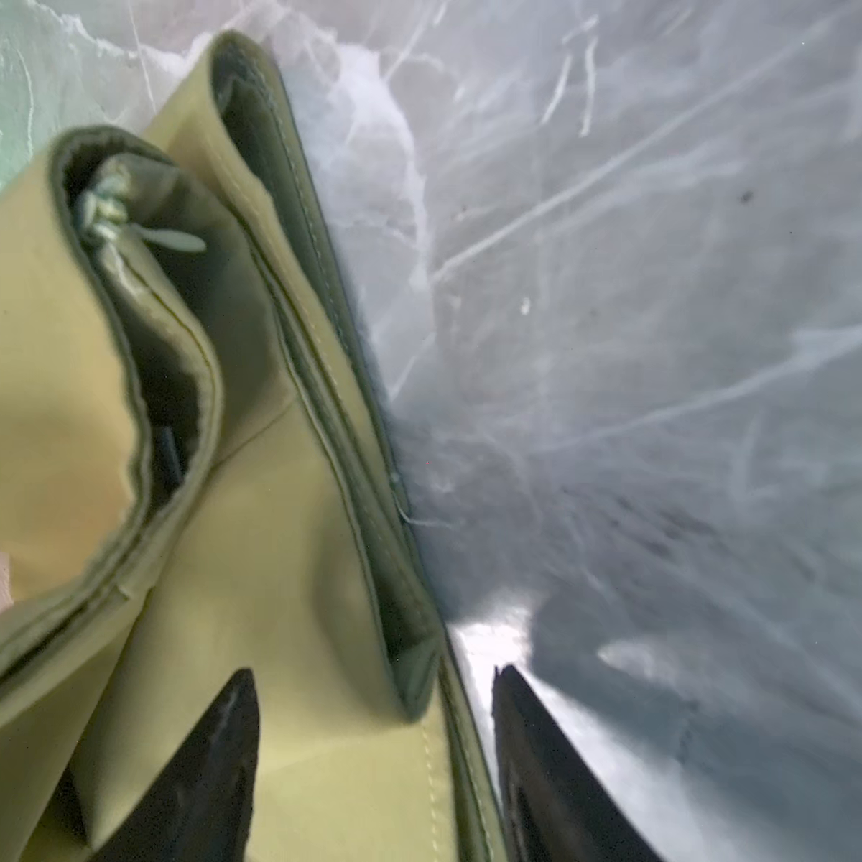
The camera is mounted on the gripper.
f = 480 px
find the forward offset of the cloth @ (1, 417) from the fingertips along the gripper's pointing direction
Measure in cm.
4.0 cm ahead.
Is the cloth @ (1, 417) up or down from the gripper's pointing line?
It's up in the gripper's frame.
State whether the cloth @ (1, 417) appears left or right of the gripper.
That's left.
